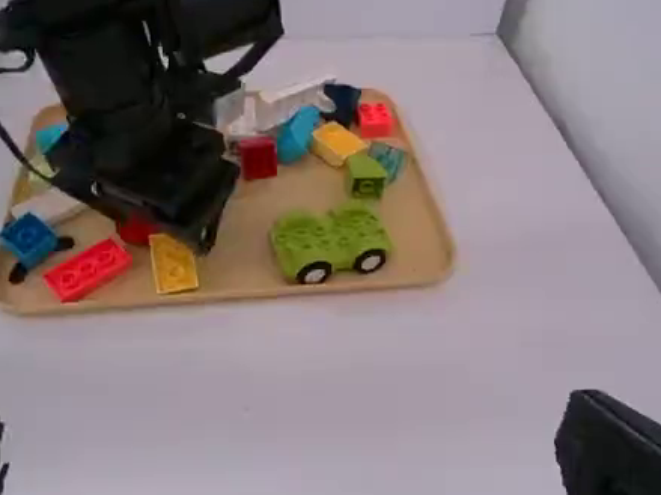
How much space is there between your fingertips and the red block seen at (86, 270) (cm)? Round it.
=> 40 cm.
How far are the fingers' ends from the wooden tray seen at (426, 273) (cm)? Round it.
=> Looks like 42 cm.
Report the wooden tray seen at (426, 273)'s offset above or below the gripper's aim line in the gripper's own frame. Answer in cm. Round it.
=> The gripper should go 19 cm down.
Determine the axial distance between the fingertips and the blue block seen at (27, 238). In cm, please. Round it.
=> About 34 cm, forward only.
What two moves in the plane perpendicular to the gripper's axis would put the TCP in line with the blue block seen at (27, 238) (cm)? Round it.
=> Go 20 cm left and 15 cm down.
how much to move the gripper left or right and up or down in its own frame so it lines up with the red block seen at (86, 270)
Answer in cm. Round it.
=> Move 15 cm left and 17 cm down.
